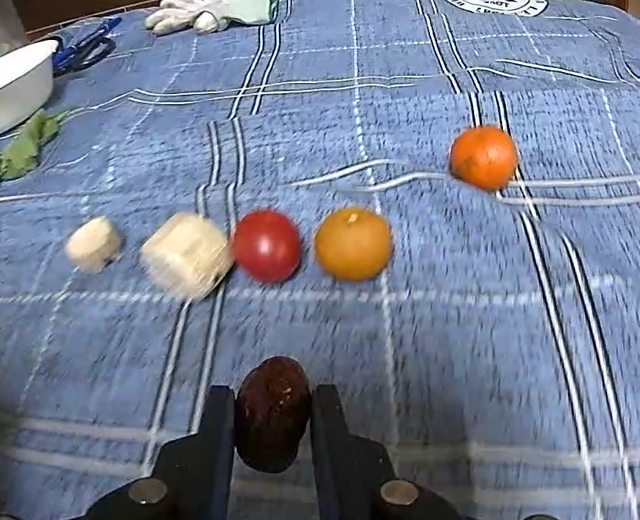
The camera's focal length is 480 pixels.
Tell me which of point (526, 350) and point (96, 302) is more distant from the lens.
[1] point (96, 302)
[2] point (526, 350)
1
How far off is point (142, 392) from point (44, 164)?
[1] 0.239 m
[2] 0.448 m
1
i need the depth for point (265, 139)
[1] 1.005 m
[2] 0.283 m
[3] 0.533 m
2
What depth would a depth sensor at the camera report for point (157, 74)?
[1] 0.655 m
[2] 0.148 m
[3] 0.243 m
[4] 0.399 m
4
